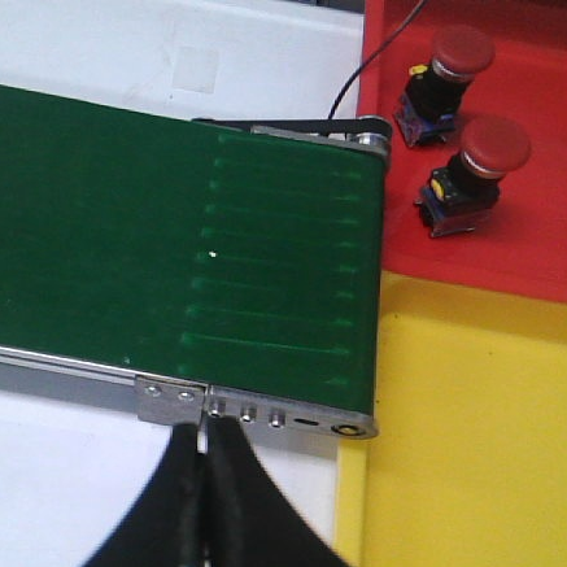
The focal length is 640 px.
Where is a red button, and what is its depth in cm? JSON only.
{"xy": [462, 48], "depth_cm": 38.7}
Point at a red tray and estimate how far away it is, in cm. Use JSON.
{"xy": [549, 240], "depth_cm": 41.9}
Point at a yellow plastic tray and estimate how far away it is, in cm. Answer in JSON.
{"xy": [480, 506], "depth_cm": 34.2}
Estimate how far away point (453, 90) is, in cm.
40.2
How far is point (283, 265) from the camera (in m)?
0.32
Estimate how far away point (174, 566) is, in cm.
7.1
